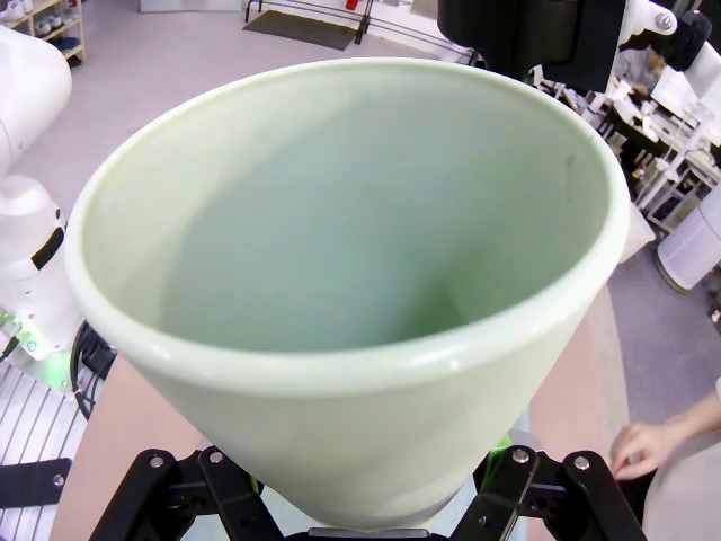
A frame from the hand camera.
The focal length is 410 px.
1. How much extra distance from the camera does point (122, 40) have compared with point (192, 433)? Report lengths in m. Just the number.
2.03
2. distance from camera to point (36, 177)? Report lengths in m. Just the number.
1.48
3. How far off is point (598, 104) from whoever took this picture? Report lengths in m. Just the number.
1.98
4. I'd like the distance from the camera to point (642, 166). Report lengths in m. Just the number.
2.05
